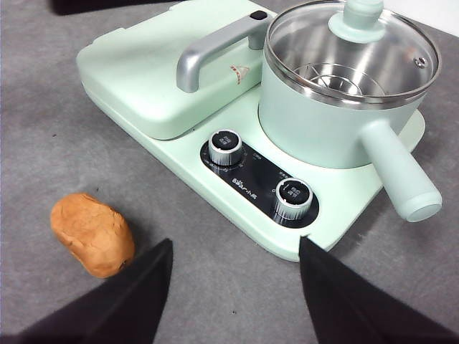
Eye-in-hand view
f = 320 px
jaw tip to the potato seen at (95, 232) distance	20 centimetres.
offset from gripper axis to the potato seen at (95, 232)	Left by 12 centimetres, then down by 8 centimetres.
